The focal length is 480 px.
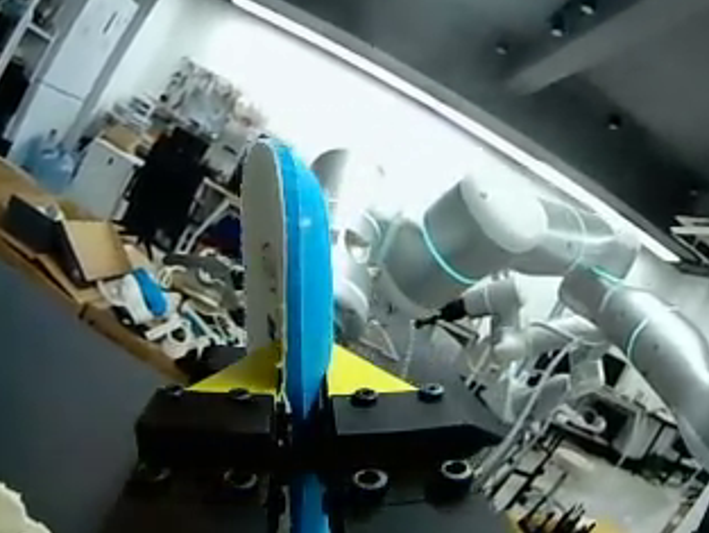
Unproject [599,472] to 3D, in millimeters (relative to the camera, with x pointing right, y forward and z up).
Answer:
(2517, 4168, -2233)

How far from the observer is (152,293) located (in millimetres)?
1465

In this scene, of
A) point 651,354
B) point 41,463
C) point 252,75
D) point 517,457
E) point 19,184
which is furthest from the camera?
point 252,75

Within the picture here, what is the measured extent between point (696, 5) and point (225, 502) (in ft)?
9.557

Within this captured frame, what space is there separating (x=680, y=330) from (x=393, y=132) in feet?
14.829

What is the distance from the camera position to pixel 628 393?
5.085m

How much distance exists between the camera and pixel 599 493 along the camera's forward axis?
139.07 inches

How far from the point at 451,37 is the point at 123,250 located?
151.78 inches

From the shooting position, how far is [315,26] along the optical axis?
164.93 inches

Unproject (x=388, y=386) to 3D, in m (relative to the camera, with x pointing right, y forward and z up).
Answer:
(0.007, 0.098, -0.025)

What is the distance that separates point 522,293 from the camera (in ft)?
4.708

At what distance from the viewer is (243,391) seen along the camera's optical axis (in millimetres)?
90

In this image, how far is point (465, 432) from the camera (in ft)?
0.272

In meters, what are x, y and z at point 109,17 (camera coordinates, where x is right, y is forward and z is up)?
(-2.149, 3.386, 2.128)

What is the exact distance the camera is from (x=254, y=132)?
15.322ft

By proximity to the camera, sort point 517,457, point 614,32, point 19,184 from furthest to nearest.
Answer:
point 614,32, point 517,457, point 19,184

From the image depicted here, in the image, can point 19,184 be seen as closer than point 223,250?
Yes

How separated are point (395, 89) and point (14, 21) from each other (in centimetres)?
367.1

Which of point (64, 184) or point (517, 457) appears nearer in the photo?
point (517, 457)

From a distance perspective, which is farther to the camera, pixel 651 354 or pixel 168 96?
pixel 168 96

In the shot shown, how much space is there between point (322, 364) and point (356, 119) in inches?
191.91

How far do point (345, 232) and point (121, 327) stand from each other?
107.5cm

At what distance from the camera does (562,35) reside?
3.070 metres
